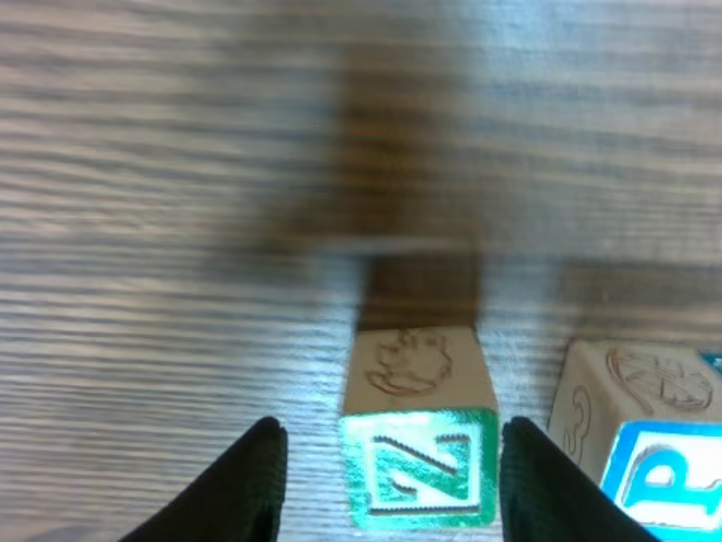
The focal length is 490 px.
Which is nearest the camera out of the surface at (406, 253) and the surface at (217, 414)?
The surface at (406, 253)
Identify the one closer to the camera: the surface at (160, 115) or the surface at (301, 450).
The surface at (160, 115)
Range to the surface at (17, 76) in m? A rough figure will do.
0.10 m
